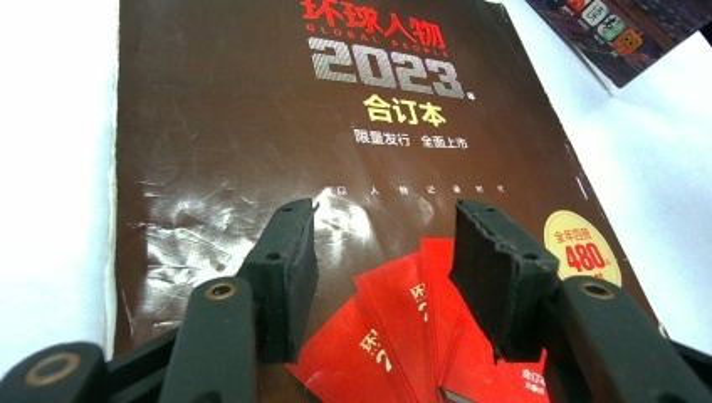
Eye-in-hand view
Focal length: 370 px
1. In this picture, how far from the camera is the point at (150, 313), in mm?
about 88 mm
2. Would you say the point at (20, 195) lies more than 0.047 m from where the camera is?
yes
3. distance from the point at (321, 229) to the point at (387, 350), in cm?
about 4.2 cm
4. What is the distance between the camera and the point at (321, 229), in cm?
about 11.8 cm
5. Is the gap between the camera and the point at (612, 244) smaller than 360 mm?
yes
